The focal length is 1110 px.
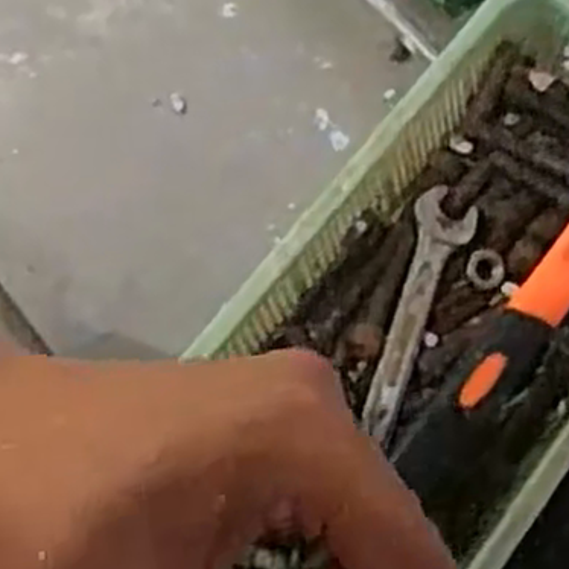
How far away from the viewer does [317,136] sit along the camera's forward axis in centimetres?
50.6

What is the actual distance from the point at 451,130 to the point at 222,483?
0.265 metres

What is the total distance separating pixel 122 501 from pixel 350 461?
0.052m

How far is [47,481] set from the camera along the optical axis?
0.849ft

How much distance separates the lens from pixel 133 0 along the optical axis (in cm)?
53.4

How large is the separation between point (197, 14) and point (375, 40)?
0.286ft

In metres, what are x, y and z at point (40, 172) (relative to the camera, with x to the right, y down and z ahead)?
(-0.111, -0.052, 0.515)

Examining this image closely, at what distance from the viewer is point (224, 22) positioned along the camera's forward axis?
20.86 inches

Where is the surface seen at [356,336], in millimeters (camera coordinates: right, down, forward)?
(29, 21, 448)

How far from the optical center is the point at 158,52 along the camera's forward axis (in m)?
0.527

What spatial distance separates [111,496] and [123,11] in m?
0.333

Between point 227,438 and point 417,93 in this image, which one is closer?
point 227,438

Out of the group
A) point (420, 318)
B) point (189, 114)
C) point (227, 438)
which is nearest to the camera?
point (227, 438)

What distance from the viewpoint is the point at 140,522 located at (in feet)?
0.836

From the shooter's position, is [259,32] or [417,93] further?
[259,32]

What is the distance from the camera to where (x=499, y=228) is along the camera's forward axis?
461 mm

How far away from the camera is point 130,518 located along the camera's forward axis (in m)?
0.255

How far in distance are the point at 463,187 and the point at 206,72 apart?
136 millimetres

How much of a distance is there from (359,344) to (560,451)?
0.300ft

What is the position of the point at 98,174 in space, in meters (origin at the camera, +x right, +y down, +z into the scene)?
(-0.084, -0.050, 0.510)

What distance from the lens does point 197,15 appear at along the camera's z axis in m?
0.531

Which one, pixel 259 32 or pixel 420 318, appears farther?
pixel 259 32

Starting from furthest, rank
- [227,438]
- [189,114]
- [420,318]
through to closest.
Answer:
[189,114], [420,318], [227,438]
